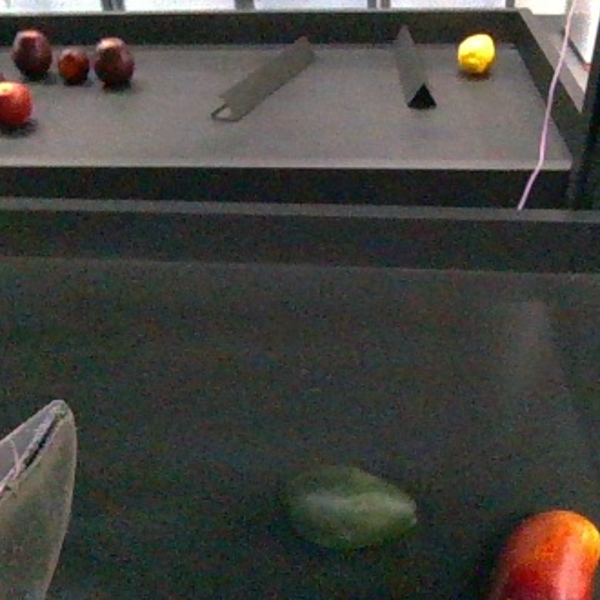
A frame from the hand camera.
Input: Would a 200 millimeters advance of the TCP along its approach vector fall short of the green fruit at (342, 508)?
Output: yes
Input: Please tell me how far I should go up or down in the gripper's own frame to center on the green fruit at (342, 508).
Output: 336 millimeters down
